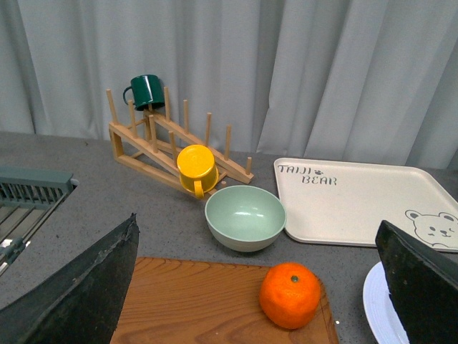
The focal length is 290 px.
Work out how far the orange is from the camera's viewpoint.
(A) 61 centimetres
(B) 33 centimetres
B
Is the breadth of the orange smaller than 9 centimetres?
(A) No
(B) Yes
B
